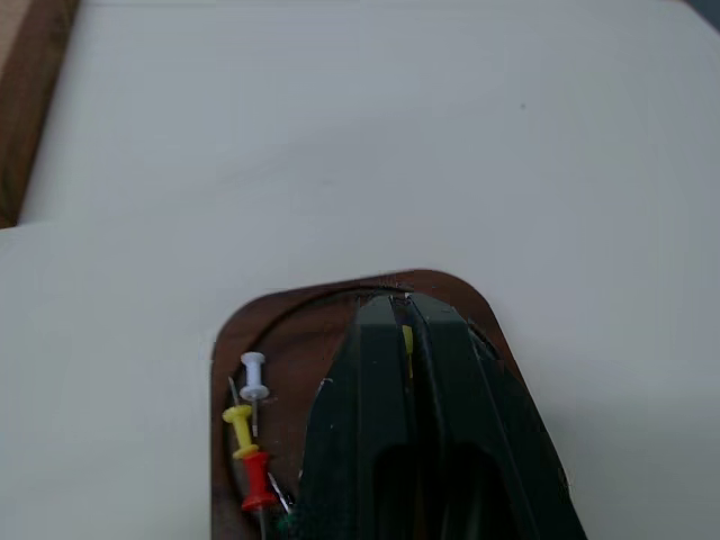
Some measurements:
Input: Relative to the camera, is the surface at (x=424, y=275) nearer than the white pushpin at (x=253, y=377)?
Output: no
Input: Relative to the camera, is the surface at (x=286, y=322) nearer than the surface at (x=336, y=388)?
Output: no
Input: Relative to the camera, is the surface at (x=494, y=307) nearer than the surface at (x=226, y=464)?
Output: no
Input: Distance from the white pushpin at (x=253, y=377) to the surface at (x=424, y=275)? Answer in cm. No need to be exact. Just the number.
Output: 7
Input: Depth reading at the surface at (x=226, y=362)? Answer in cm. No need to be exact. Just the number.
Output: 13
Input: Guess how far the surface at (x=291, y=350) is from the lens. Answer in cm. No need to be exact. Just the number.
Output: 13
